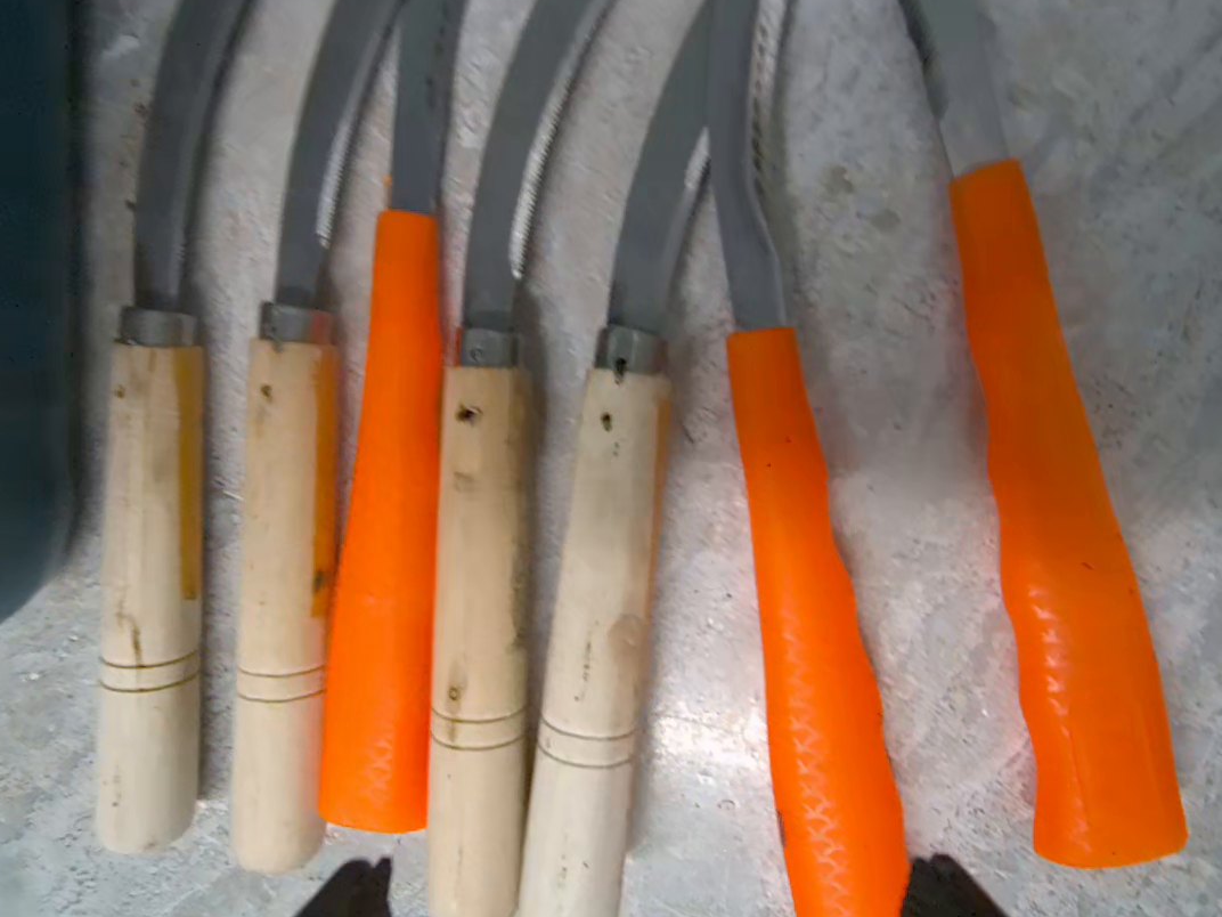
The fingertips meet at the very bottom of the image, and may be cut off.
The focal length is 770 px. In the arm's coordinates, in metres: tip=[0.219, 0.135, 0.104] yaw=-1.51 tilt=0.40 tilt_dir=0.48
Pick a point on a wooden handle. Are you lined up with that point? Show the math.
Wooden handle: pixel (607, 573)
Going straight down, the gripper lands at: (702, 638)
Error right in the image: about -0.020 m
Error up in the image: about 0.020 m
Image right, in the arm's axes = (cos(yaw), sin(yaw)) = (cos(-1.51), sin(-1.51)) = (0.061, -0.998)
Image up, in the arm's axes = (-sin(yaw), cos(yaw)) = (0.998, 0.061)
Move = error right * image right + error up * image up = -0.020 * (0.061, -0.998) + 0.020 * (0.998, 0.061) = (0.019, 0.021) m
Goal = tip + move = (0.219, 0.135) + (0.019, 0.021) = (0.238, 0.156) m
Length of the move = sqrt(0.019^2 + 0.021^2) = 0.028 m
Lined up (within 0.02 m)? 0.028 >= 0.02, so no
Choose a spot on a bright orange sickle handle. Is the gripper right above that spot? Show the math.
Bright orange sickle handle: pixel (387, 559)
Going straight down, the gripper lands at: (702, 638)
Error right in the image: about -0.076 m
Error up in the image: about 0.019 m
Image right, in the arm's axes = (cos(yaw), sin(yaw)) = (cos(-1.51), sin(-1.51)) = (0.061, -0.998)
Image up, in the arm's axes = (-sin(yaw), cos(yaw)) = (0.998, 0.061)
Move = error right * image right + error up * image up = -0.076 * (0.061, -0.998) + 0.019 * (0.998, 0.061) = (0.014, 0.077) m
Goal = tip + move = (0.219, 0.135) + (0.014, 0.077) = (0.233, 0.212) m
Length of the move = sqrt(0.014^2 + 0.077^2) = 0.078 m
Lined up (within 0.02 m)? 0.078 >= 0.02, so no
